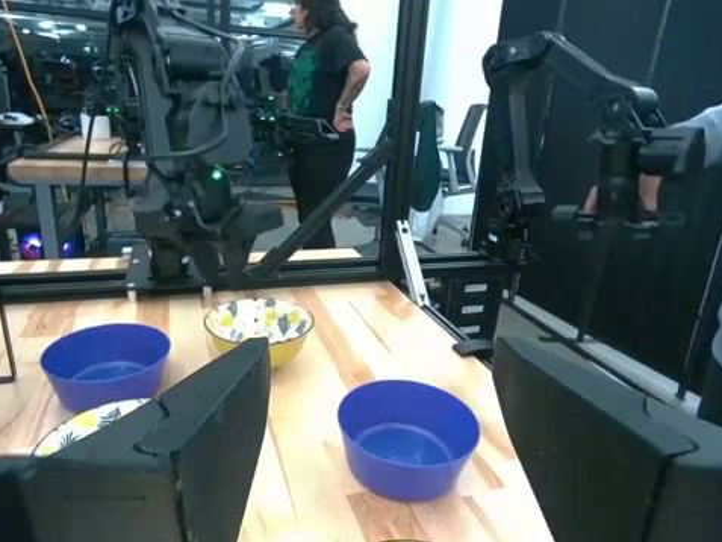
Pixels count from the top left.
Please tell me the depth of pixel 3,85 as seen from the camera. In mm, please. A rough figure will do.
3169
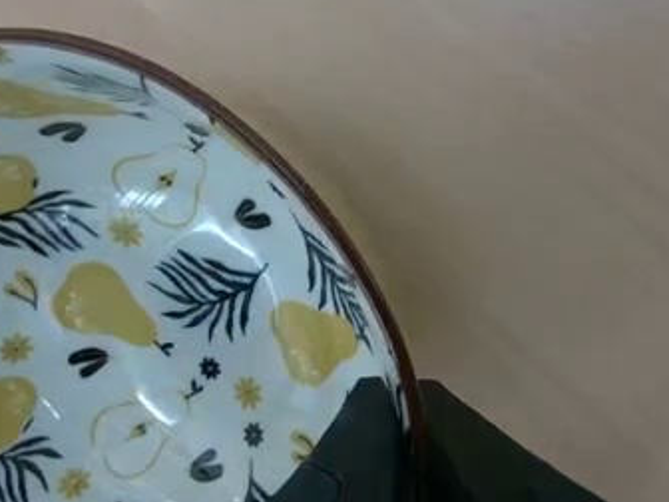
Please tell me the depth of pixel 554,170 as seen from the camera. In mm, please. A rough figure will do.
252
